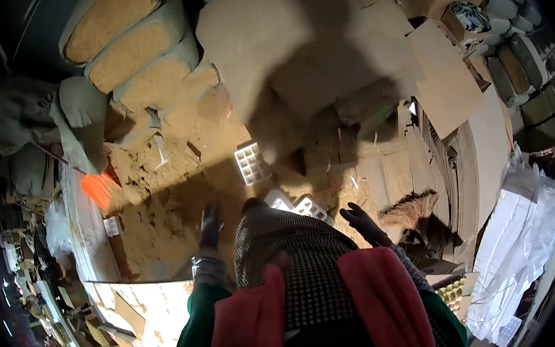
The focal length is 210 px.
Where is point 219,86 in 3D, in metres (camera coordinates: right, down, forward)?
(-0.398, -0.599, 1.286)

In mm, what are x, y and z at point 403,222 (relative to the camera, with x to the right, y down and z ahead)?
(805, 318, 1098)

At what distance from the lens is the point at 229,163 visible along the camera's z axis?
143.5cm

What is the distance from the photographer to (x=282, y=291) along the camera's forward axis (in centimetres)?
24.2

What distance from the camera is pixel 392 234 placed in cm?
118.5

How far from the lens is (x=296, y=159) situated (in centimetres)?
120.7

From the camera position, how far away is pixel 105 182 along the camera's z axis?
1.66m

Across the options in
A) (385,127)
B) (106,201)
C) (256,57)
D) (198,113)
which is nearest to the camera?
(256,57)

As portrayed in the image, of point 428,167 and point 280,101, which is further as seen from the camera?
point 428,167

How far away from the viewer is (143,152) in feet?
4.90

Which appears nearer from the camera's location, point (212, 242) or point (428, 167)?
point (212, 242)

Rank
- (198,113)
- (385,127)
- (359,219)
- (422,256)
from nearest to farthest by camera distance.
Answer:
(359,219), (385,127), (422,256), (198,113)

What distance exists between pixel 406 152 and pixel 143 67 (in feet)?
5.22

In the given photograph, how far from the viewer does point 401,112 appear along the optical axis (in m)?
1.12

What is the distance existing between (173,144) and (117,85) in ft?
2.54

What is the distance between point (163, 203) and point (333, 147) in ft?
4.47

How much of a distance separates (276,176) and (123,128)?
1285 millimetres

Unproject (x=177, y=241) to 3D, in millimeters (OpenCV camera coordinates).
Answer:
(-826, 575, 1489)

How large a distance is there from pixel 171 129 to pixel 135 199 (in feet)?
2.37

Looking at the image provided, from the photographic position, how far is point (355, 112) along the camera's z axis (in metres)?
0.71

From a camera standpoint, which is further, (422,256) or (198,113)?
(198,113)

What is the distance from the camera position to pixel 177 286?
0.66 meters

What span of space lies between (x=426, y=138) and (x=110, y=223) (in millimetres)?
2761
